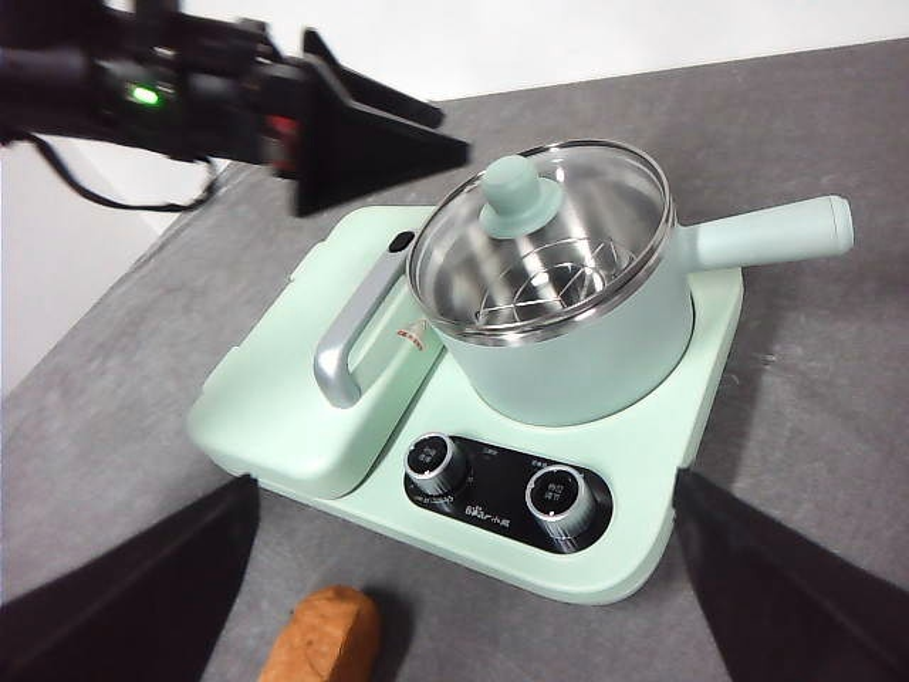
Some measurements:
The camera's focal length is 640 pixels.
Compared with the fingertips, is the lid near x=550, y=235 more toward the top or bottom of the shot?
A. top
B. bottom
A
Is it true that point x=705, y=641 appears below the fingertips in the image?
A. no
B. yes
B
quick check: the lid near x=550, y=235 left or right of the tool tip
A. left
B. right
B
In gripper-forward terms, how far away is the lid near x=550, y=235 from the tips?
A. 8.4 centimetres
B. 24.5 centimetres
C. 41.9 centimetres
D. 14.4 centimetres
B
